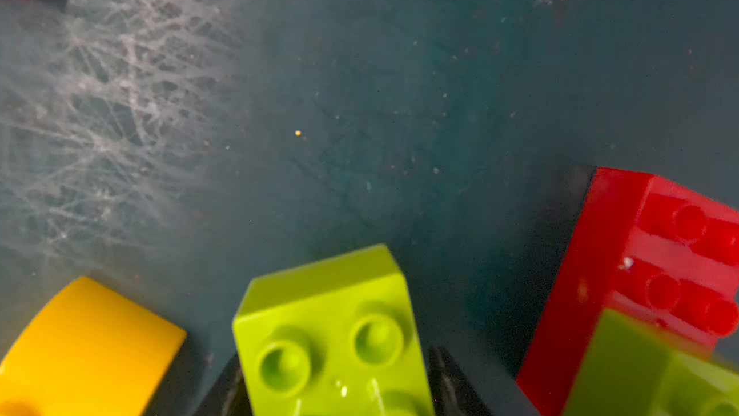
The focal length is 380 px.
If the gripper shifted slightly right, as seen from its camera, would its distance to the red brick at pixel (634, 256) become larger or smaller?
smaller

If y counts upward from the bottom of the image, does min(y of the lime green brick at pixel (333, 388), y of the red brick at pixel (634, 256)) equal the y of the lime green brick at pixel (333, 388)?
yes

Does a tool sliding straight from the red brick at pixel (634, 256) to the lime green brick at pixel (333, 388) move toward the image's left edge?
yes

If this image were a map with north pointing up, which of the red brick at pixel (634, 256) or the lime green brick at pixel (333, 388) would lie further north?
the red brick

